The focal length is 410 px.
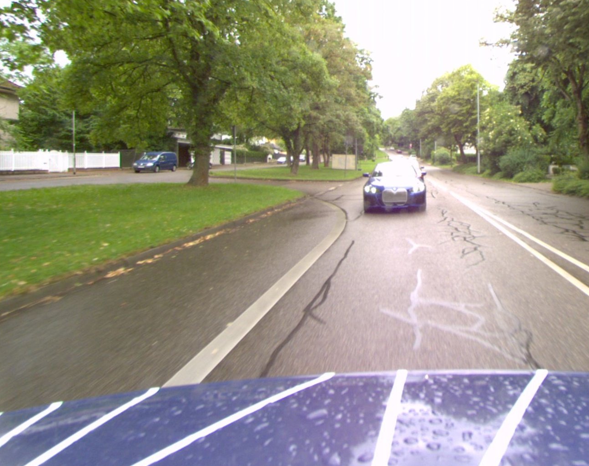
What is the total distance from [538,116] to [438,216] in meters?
28.1

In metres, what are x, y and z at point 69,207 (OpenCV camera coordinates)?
(-5.75, -0.83, 13.21)

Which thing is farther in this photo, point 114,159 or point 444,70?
point 444,70

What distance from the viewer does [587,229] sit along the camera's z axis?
26.4 ft

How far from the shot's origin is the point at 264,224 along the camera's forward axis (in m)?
12.0

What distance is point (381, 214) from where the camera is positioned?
40.5 ft

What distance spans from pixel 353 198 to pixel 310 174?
17.5 m

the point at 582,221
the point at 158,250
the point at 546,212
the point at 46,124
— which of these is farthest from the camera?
the point at 46,124

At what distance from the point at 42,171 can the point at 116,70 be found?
18676mm

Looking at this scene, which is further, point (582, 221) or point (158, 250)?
point (582, 221)

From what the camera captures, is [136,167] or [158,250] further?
[136,167]

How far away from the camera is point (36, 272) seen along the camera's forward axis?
7163mm

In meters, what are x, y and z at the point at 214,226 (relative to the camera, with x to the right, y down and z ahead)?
(-1.71, -0.20, 10.76)

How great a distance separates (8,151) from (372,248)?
32.9 metres

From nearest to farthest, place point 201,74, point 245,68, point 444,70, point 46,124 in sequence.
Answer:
point 245,68
point 201,74
point 46,124
point 444,70

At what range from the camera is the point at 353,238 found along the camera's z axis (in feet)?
29.7

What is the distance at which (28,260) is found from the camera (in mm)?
7762

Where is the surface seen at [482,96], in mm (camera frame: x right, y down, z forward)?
(19684, -14056, 38991)

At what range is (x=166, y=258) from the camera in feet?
28.3

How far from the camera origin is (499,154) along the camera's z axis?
2763 centimetres

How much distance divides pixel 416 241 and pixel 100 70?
41.6 feet

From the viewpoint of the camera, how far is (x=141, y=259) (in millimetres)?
8081

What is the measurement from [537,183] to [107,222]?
2192cm
